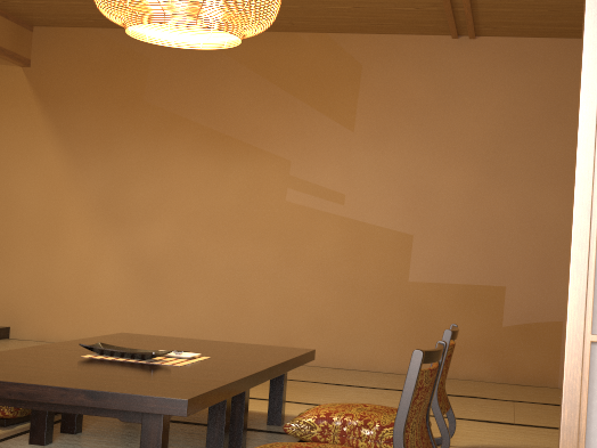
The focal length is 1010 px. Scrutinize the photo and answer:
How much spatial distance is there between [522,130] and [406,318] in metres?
1.60

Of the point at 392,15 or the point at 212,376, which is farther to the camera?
the point at 392,15

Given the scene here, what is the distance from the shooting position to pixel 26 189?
8054 millimetres

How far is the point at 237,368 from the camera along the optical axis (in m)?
3.83

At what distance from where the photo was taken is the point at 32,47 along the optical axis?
811 centimetres

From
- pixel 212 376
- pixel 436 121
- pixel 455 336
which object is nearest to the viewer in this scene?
pixel 212 376

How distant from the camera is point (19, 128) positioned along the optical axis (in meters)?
8.09

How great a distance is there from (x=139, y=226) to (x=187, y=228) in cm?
39

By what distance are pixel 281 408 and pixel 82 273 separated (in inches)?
142

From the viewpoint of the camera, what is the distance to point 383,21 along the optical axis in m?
7.12

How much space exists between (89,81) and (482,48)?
306 centimetres

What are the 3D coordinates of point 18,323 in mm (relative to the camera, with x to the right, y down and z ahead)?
(-2216, 786, 8014)

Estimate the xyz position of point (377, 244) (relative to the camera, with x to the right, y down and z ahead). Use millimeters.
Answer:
(586, 152, 7460)

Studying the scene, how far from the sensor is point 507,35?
288 inches

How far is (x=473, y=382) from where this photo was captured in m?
7.15

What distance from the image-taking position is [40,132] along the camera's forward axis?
805 centimetres

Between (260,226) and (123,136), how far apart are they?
4.31 feet

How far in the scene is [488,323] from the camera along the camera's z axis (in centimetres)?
727

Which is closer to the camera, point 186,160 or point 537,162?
point 537,162

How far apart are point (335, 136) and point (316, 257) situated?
0.92 meters

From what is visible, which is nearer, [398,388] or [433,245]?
[398,388]

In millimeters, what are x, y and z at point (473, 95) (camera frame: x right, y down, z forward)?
(1278, -940, 7370)

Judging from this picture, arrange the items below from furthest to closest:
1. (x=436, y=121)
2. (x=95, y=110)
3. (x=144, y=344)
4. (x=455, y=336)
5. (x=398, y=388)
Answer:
(x=95, y=110), (x=436, y=121), (x=398, y=388), (x=144, y=344), (x=455, y=336)
